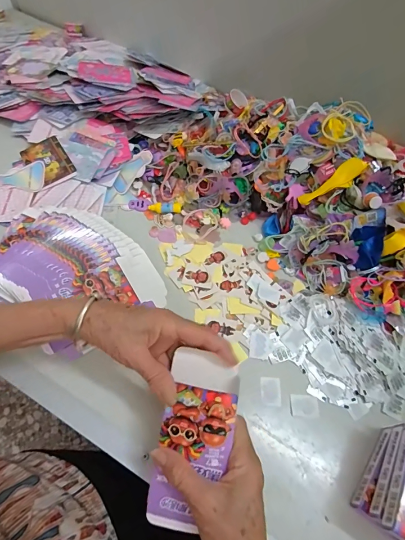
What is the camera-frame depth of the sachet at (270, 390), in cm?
37.3
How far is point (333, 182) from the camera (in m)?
0.439
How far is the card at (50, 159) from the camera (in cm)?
50.7
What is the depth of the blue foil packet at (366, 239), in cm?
43.0
